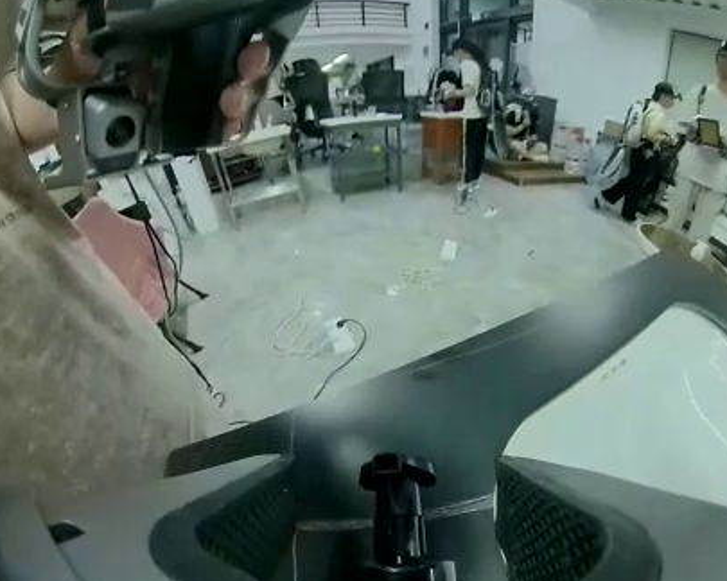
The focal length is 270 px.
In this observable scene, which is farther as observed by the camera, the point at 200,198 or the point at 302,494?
the point at 200,198

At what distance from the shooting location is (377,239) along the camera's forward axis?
6.751 feet

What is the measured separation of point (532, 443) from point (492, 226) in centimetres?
226.4

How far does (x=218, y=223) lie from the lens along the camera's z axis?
2.73m

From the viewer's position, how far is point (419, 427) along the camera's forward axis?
172mm

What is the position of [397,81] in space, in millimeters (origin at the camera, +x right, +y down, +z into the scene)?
(346, -2499, 2863)

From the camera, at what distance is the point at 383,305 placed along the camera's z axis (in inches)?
57.50

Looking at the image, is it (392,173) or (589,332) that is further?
(392,173)

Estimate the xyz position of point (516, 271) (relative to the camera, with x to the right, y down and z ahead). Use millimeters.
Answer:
(974, -142, 1591)

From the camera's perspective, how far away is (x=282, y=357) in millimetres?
1245

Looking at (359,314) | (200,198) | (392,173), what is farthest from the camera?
(392,173)

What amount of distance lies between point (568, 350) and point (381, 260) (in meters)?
1.64

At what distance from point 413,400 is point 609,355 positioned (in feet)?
0.65

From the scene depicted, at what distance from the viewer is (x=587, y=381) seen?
178mm

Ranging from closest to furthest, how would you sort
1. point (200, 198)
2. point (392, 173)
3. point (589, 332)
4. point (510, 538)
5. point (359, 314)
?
1. point (510, 538)
2. point (589, 332)
3. point (359, 314)
4. point (200, 198)
5. point (392, 173)

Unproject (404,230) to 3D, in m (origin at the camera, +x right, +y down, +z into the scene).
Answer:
(0.324, -0.485, 2.149)

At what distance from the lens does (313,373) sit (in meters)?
1.15

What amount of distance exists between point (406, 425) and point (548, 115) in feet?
16.19

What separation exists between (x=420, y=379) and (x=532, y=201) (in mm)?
3073

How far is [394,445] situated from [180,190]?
3166mm

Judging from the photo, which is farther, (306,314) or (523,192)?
(523,192)

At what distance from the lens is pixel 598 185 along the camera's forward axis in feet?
9.16

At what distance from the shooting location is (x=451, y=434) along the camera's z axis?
0.538ft
